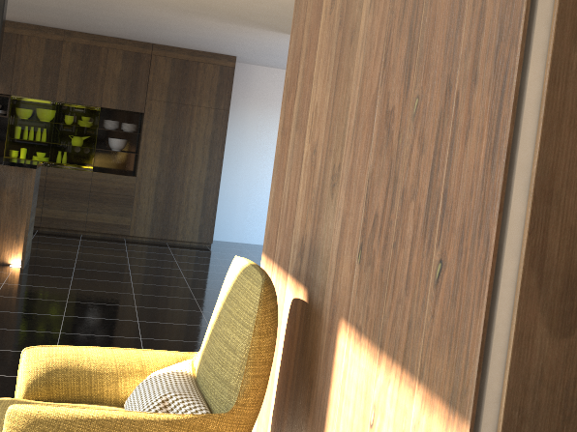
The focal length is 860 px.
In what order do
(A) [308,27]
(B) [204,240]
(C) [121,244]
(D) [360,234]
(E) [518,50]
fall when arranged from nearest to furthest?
(E) [518,50], (D) [360,234], (A) [308,27], (C) [121,244], (B) [204,240]

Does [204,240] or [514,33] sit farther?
[204,240]

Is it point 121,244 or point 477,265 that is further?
point 121,244

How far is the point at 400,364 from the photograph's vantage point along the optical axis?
2.14 metres

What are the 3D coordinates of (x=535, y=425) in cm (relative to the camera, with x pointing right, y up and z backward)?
(50, -43, -175)

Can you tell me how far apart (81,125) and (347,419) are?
33.2 ft

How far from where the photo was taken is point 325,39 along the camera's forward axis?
10.7 feet

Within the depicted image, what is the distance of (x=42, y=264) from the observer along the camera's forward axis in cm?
908

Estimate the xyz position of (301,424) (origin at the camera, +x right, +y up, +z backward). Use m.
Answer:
(0.05, -0.72, -3.00)

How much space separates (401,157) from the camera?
7.50 feet

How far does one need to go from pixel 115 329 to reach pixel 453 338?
5091 millimetres

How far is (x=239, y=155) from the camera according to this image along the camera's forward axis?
510 inches

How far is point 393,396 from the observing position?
2.16 meters

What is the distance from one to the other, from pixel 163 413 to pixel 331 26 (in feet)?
4.94

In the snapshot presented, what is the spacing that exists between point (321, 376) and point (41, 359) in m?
1.10

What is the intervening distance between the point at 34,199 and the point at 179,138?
3.30m

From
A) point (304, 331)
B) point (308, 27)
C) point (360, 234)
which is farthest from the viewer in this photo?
point (308, 27)

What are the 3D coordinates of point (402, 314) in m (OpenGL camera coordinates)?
(0.29, -0.25, -2.16)

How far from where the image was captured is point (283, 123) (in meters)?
3.89

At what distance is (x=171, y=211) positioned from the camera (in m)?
12.0

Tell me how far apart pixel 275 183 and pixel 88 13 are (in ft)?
20.3

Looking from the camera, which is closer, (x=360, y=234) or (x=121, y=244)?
(x=360, y=234)

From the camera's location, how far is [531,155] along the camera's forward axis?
1.70 meters
